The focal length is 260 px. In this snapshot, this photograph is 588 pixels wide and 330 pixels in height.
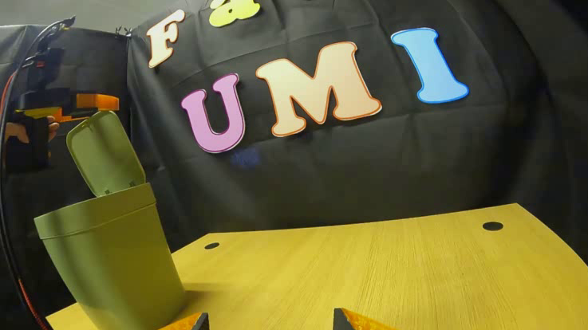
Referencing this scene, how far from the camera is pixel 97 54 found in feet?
3.255

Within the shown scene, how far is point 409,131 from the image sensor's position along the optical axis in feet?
2.253

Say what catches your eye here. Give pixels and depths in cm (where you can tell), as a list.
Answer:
- wooden table (396, 284): 34.6 cm
- cable (4, 229)
- green bin (112, 264): 27.6 cm

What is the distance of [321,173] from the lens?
0.794 m

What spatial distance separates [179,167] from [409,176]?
0.863 m

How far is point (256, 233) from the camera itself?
816 mm

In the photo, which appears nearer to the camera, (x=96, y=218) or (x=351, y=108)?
(x=96, y=218)

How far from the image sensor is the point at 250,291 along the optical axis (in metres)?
0.416

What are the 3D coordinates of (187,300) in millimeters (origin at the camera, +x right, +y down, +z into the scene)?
(-201, 285, 406)

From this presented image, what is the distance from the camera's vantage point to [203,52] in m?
0.946

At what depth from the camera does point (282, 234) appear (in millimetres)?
761

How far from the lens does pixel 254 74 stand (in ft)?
2.816

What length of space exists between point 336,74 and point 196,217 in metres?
0.805

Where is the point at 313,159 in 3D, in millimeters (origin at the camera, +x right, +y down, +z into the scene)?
(61, -23, 800)

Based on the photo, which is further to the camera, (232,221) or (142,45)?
(142,45)

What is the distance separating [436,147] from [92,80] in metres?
1.442

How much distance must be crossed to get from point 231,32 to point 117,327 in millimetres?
1084

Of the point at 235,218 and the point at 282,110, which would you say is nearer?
the point at 282,110
